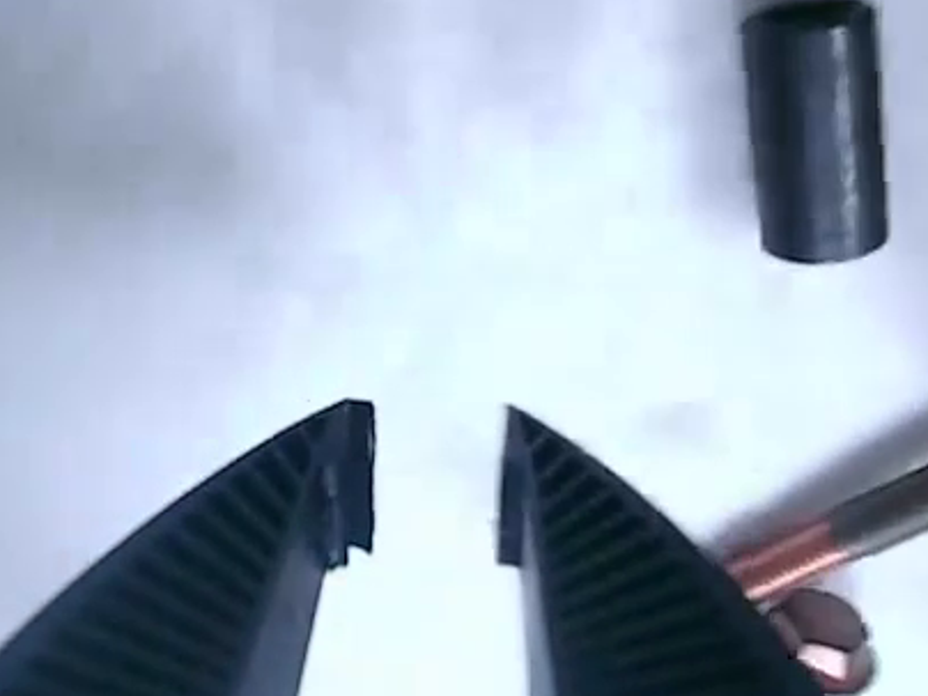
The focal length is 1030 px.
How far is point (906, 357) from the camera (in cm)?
17.3
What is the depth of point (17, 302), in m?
0.171
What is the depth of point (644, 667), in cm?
8.9
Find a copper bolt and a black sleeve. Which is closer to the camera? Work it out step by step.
Copper bolt: at (915, 506), depth ≈ 17.3 cm
Black sleeve: at (812, 127), depth ≈ 14.2 cm
Depths: 14.2 < 17.3
Closer to the camera: black sleeve
